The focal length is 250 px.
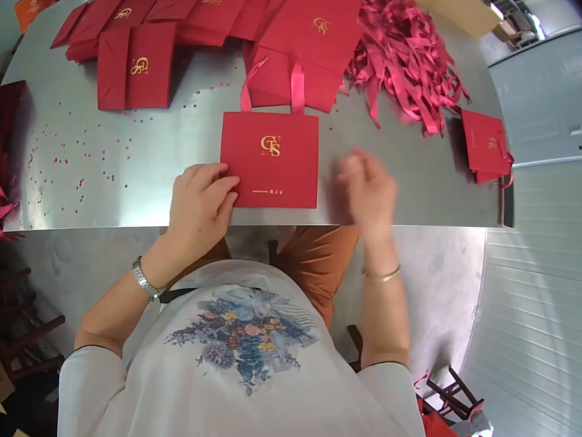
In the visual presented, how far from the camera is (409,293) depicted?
4.466ft

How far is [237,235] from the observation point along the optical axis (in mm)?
1111

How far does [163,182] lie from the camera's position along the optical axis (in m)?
0.319

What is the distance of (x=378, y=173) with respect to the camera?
304mm

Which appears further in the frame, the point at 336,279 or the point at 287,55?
the point at 336,279

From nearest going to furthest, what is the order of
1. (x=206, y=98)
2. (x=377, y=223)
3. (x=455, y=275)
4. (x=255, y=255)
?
1. (x=377, y=223)
2. (x=206, y=98)
3. (x=255, y=255)
4. (x=455, y=275)

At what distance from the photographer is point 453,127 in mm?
458

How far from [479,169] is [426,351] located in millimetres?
1573

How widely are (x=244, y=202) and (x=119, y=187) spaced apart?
7.83 inches

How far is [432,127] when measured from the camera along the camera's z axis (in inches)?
15.74

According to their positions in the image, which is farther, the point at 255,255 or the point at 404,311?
the point at 255,255

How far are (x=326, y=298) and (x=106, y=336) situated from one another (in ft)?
1.465

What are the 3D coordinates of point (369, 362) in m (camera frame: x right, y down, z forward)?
(0.128, 0.224, 0.323)

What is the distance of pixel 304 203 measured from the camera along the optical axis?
354 millimetres

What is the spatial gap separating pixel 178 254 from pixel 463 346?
7.740ft

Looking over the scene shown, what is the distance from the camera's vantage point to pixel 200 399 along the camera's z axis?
159 mm

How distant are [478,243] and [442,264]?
57.5 centimetres

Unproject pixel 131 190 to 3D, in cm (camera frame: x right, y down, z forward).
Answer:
(-23.7, -4.6, 30.7)

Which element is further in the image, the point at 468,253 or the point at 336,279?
the point at 468,253

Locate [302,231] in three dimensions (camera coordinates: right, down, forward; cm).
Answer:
(2.7, 2.9, 54.8)

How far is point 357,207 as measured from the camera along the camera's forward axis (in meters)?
0.303

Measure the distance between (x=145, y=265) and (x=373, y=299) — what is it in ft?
1.026

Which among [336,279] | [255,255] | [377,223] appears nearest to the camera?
[377,223]
